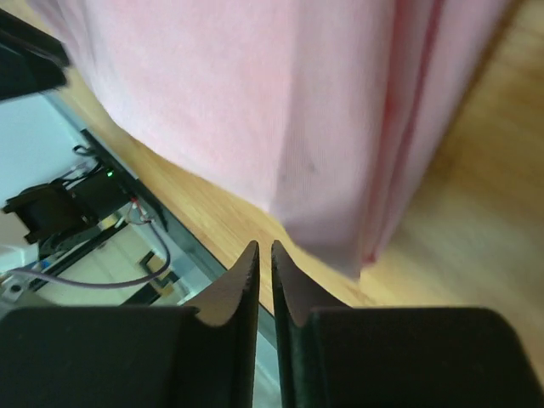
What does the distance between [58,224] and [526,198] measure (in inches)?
18.56

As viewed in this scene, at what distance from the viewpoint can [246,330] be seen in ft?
0.281

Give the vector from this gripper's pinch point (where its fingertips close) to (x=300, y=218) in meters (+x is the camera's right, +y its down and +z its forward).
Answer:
(0.012, -0.015, -0.041)

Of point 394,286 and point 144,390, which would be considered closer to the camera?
point 144,390

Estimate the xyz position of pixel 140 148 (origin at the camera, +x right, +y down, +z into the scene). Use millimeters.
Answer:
(-127, -54, 325)

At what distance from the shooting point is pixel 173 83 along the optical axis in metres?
0.112

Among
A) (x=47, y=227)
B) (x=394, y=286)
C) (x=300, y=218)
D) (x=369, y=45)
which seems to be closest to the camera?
(x=369, y=45)

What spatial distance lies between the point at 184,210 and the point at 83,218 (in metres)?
0.186

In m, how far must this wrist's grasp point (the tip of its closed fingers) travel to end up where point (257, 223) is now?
0.066

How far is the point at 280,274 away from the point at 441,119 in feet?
0.201

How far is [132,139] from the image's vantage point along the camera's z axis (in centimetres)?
32.8

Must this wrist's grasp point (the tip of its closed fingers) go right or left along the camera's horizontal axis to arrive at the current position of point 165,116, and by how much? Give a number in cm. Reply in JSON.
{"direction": "left", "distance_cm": 3.9}

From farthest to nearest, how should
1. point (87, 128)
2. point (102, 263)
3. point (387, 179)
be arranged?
point (102, 263), point (87, 128), point (387, 179)

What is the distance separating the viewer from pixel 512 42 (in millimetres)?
59

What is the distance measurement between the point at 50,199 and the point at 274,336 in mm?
339

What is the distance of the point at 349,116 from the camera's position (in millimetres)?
71

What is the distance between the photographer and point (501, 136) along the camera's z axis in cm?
7.0

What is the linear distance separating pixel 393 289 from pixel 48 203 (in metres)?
0.439

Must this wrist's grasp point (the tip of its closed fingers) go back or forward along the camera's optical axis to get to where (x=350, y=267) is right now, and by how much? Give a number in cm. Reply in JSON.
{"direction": "back", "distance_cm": 4.0}

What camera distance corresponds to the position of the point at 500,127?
2.72 inches

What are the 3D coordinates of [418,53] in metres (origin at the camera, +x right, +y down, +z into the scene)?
(0.030, -0.030, 0.066)

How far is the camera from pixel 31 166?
703 mm

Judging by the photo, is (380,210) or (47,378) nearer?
(47,378)

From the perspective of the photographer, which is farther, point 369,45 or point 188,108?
point 188,108

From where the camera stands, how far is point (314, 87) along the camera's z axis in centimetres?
7.4

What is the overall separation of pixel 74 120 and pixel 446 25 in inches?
24.57

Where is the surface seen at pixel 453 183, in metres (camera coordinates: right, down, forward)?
(0.049, -0.005, 0.086)
